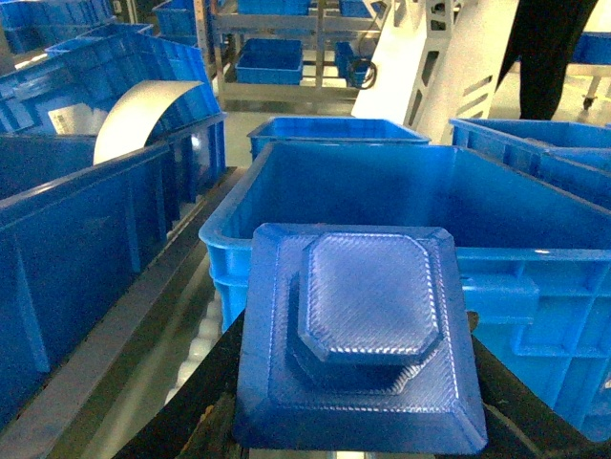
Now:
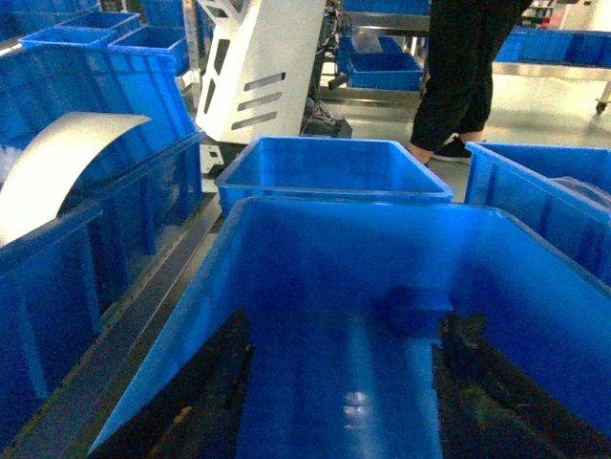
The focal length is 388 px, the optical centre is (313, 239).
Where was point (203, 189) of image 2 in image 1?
[226, 163]
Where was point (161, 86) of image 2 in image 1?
[195, 72]
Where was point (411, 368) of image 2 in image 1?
hidden
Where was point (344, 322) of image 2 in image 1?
hidden
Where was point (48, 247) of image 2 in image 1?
[143, 162]
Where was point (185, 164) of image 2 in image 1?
[214, 138]
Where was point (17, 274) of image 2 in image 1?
[128, 175]
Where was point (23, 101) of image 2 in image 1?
[110, 73]
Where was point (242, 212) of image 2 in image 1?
[270, 150]
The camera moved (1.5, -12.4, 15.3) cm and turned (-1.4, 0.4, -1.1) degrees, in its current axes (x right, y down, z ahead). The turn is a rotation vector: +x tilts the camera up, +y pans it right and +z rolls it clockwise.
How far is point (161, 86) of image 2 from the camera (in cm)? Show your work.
Match in image 1: (195, 72)
Lens distortion: small
Corrected for the turn = (195, 72) rotated by (1.4, -0.4, 1.1) degrees = (194, 58)
Parallax in x = 194 − 161 = 33 px
Pixels from centre = 194 − 313 = -119 px
Depth = (focal length × move right − pixels from centre × move ahead) / parallax = (388 × 1.5 − (-119) × 15.3) / 33 = (582 − (-1820.7)) / 33 = 2402.7 / 33 = 72.8 cm
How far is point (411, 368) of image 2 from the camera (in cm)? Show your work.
Match in image 1: hidden, so can't triangulate
Depth ≈ 43.3 cm
